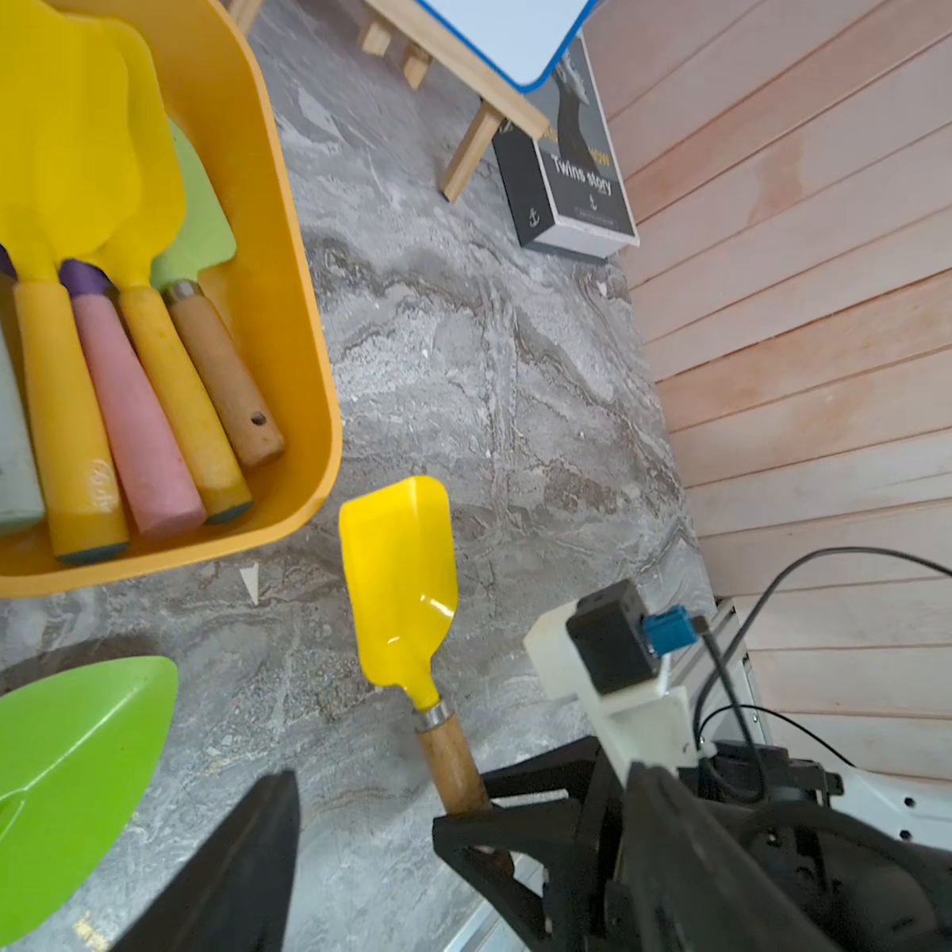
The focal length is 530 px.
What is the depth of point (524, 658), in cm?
39.1
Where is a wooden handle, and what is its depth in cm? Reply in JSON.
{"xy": [251, 428], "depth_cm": 24.5}
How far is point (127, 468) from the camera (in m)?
0.21
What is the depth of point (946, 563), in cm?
55.2
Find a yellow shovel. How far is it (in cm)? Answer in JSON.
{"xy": [393, 523], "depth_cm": 24.7}
